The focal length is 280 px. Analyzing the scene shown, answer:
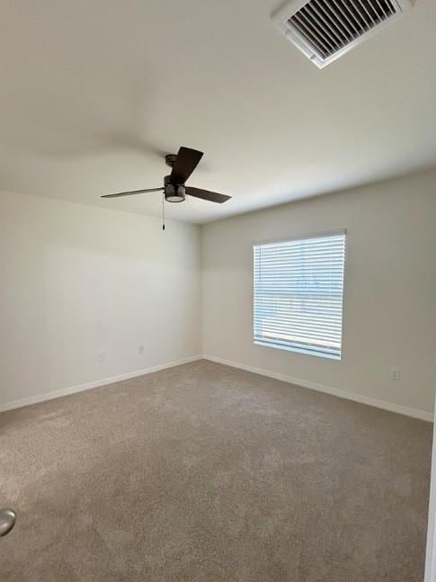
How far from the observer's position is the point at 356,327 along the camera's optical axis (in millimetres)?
3281

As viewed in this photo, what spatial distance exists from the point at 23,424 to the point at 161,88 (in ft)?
10.3

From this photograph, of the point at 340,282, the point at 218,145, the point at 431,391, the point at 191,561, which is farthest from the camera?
the point at 340,282

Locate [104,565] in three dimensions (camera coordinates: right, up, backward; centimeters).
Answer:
(-57, -137, -128)

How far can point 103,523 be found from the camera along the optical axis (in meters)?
1.51

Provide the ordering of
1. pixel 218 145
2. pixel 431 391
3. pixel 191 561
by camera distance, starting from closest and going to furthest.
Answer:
pixel 191 561, pixel 218 145, pixel 431 391

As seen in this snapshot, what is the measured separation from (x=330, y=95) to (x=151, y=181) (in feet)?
5.82

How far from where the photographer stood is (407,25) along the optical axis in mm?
1276

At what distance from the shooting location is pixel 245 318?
14.5ft

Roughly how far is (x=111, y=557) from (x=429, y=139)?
339 cm

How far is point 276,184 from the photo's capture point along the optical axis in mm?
3072

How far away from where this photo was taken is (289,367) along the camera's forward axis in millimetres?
3870

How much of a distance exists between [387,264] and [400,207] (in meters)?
0.58

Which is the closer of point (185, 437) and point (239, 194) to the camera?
point (185, 437)

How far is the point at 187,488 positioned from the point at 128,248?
317cm

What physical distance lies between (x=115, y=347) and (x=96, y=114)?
2.95m

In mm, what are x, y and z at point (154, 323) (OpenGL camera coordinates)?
(-1018, -530, -4362)

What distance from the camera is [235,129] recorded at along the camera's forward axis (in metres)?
2.00

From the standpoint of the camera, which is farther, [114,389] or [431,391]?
[114,389]

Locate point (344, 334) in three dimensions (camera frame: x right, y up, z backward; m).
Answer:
(1.51, -0.53, -3.37)

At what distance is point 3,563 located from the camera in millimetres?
1269

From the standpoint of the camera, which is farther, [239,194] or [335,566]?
[239,194]

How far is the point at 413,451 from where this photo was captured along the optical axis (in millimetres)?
2266
